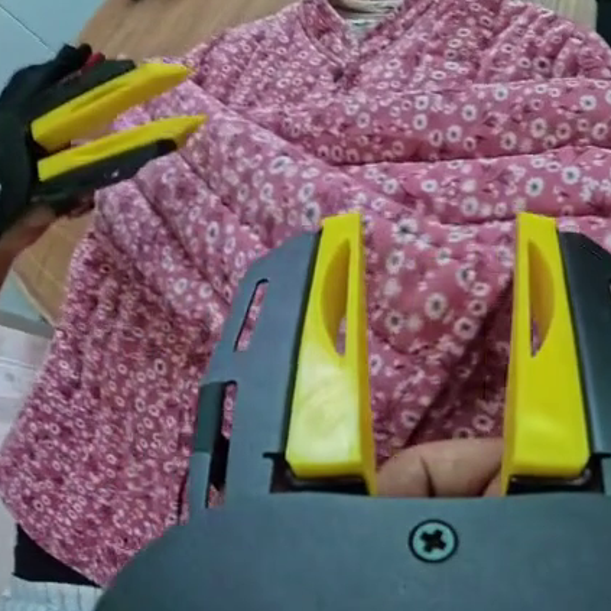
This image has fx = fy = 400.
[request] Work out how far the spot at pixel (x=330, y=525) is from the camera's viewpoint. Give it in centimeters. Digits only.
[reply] 5.4
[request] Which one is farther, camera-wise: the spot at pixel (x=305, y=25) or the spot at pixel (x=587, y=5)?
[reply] spot at pixel (x=305, y=25)
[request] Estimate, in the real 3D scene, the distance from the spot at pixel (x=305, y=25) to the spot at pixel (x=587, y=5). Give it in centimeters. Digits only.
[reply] 33.2
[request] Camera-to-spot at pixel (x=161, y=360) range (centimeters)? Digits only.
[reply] 41.3
